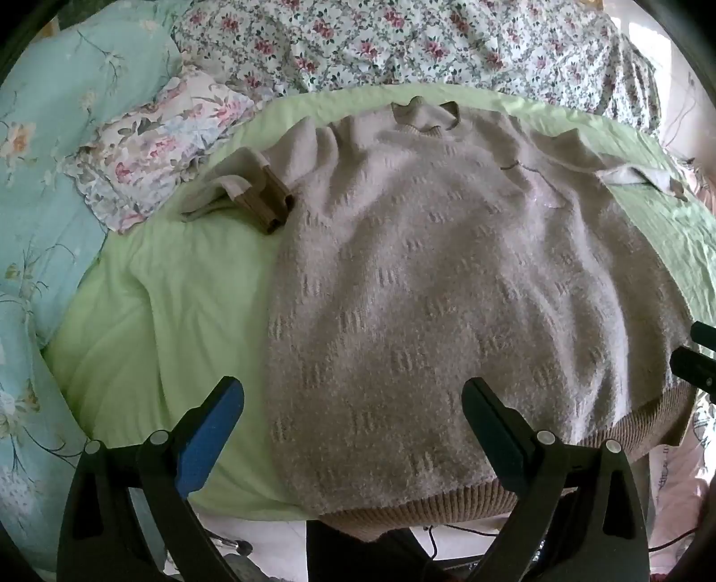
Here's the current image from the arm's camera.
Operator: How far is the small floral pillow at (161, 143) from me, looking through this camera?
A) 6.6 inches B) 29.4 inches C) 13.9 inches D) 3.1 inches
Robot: C
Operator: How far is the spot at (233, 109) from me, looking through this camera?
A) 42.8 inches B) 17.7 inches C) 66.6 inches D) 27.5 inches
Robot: B
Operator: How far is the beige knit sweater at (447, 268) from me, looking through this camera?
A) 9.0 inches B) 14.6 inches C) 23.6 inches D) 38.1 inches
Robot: A
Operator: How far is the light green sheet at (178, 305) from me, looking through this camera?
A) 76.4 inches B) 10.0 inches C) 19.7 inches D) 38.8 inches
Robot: B
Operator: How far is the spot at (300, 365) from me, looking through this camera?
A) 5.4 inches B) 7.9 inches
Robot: B
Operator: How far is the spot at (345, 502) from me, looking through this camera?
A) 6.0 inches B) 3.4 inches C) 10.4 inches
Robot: A
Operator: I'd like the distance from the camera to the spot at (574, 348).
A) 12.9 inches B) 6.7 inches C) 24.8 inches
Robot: B
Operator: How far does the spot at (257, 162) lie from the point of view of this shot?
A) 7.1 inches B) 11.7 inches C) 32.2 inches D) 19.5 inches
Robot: B
